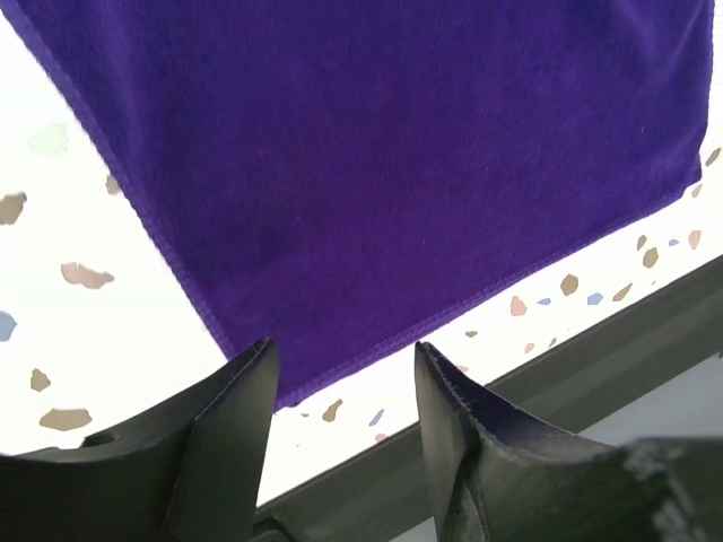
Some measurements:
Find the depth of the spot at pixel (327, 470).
29.6 centimetres
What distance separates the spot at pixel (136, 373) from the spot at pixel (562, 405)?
30.8 centimetres
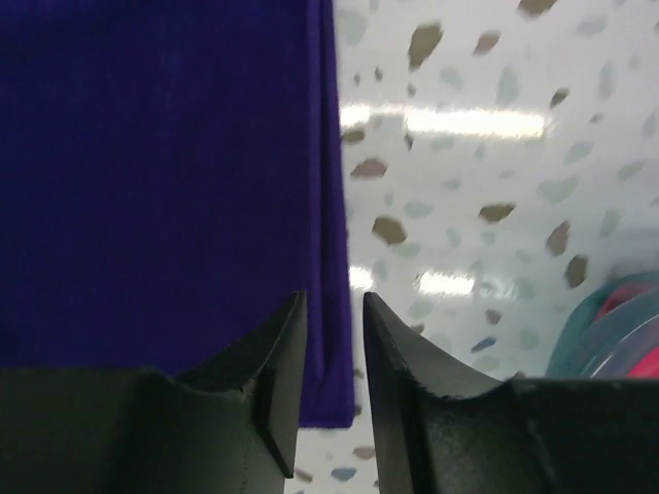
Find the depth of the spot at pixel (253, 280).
25.3 centimetres
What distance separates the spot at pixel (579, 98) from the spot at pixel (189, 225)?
23.0 centimetres
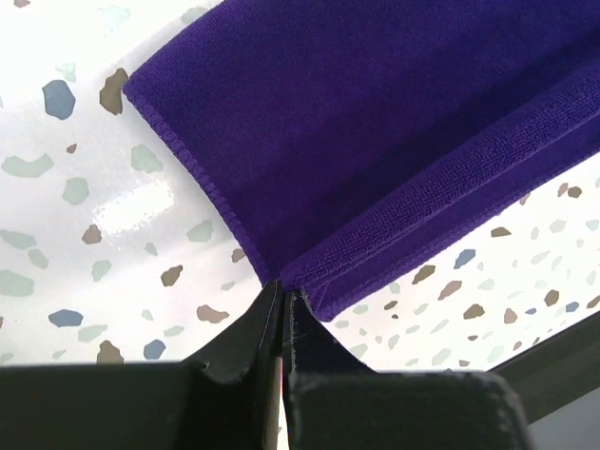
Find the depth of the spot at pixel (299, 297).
12.1 centimetres
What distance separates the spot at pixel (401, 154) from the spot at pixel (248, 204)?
7.8 centimetres
